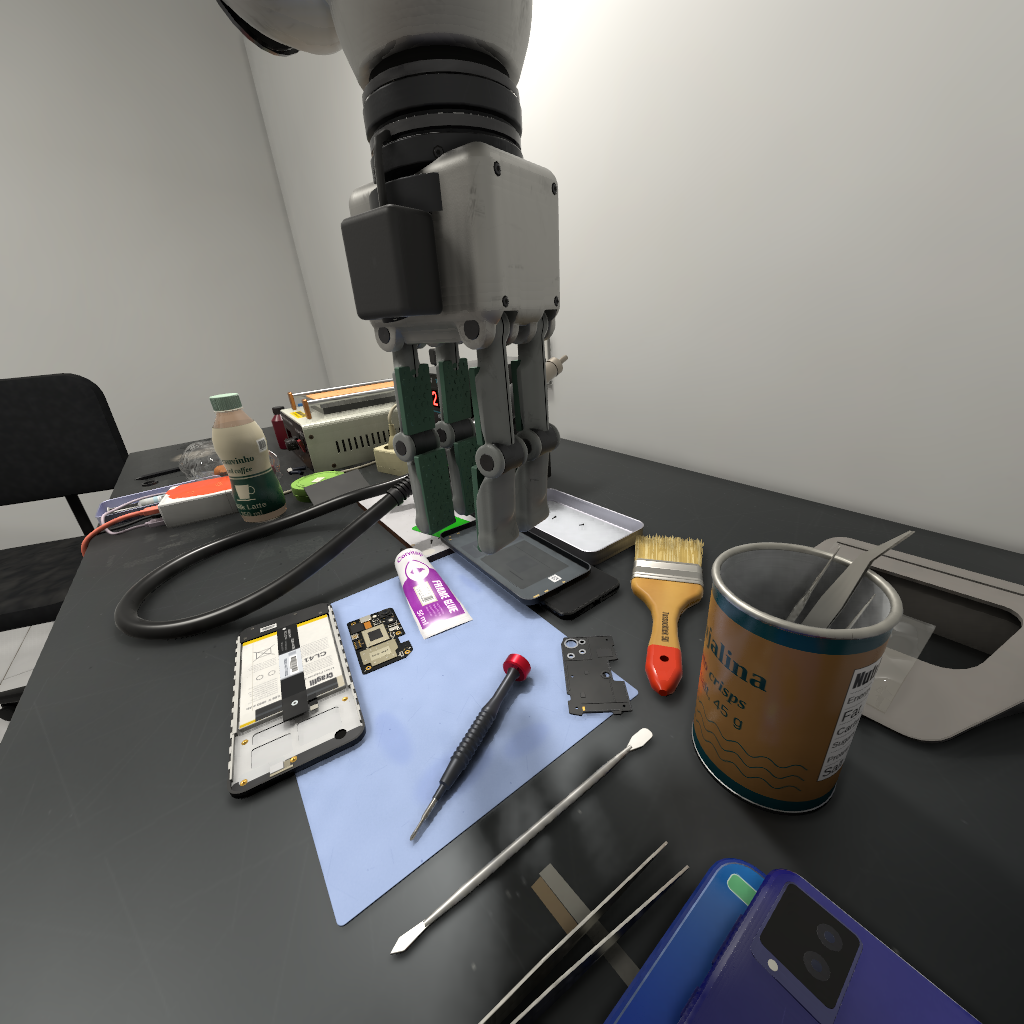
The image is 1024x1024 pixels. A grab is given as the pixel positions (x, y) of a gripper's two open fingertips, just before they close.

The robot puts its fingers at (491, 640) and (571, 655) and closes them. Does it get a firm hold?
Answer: No

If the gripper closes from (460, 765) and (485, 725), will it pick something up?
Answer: No

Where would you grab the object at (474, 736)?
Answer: [[453, 731], [501, 750]]

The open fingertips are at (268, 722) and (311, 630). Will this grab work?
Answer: No

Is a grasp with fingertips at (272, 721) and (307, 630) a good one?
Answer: No

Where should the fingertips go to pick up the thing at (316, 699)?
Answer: [[221, 708], [357, 654]]

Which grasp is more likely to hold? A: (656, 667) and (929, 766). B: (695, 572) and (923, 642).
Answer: B

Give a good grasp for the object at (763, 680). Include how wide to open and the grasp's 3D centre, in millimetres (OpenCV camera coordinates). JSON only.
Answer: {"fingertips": [[690, 571], [931, 634]], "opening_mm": 90, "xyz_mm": [126, 39, 192]}

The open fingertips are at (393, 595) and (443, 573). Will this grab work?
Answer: Yes

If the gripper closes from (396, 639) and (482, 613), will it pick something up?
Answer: No

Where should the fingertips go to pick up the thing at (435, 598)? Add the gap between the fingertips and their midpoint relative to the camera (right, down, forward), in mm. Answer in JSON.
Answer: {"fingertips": [[394, 602], [456, 581]], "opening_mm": 59, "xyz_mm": [-77, 72, 388]}

